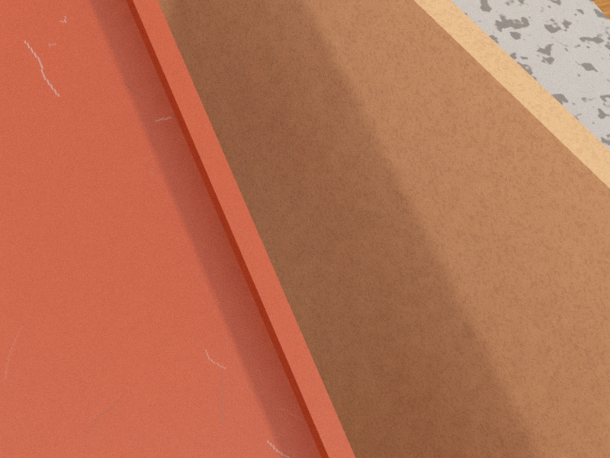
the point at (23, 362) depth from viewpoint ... 18.1 cm
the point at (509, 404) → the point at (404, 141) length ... 5.5 cm
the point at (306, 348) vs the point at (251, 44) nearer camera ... the point at (306, 348)
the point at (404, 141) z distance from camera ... 23.4 cm
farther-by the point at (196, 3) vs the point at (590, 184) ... 7.7 cm
